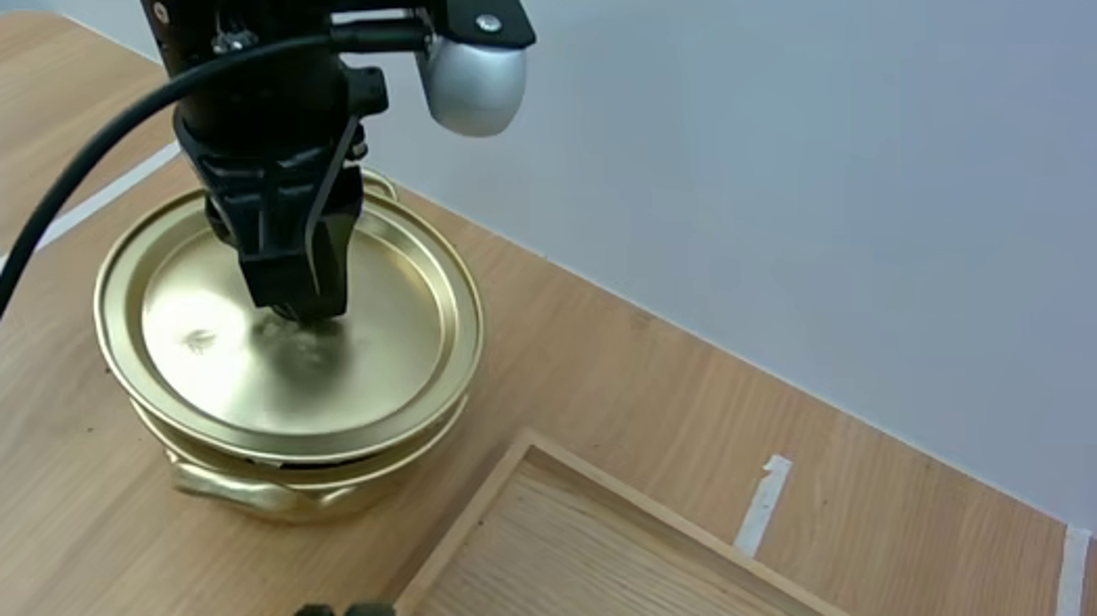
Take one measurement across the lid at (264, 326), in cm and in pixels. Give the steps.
True span ≈ 17.2 cm
Endpoints: (96, 325), (481, 329)
Span in pixels = √((481 − 96)² + (329 − 325)²) = 385 px
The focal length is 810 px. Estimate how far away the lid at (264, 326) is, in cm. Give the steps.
Distance from the camera = focal length × true span ÷ span in pixels = 810 × 17.2 ÷ 385 = 36.2 cm
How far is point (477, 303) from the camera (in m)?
0.395
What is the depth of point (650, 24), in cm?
39.9
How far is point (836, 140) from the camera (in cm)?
38.9
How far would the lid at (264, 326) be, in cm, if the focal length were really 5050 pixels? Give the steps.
Distance from the camera = focal length × true span ÷ span in pixels = 5050 × 17.2 ÷ 385 = 225.6 cm
